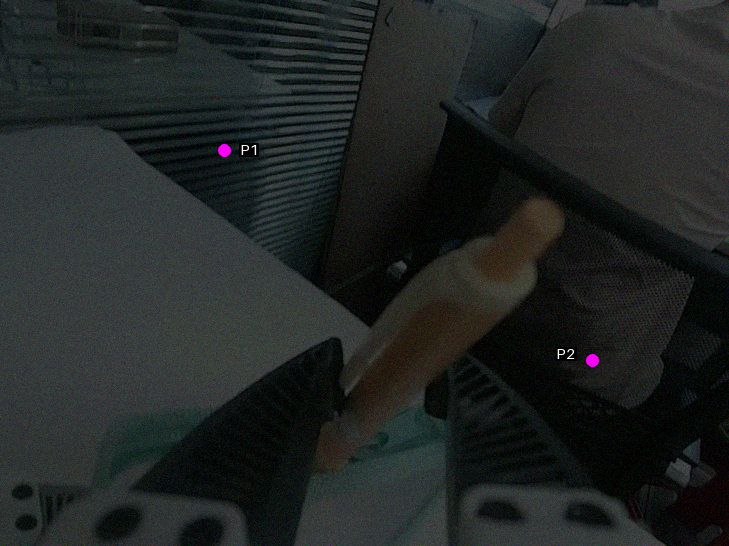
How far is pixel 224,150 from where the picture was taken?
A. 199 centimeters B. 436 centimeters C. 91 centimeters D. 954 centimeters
C.
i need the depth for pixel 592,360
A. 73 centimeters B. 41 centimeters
A.
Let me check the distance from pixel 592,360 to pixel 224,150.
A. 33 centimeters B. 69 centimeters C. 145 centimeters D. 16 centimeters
B.
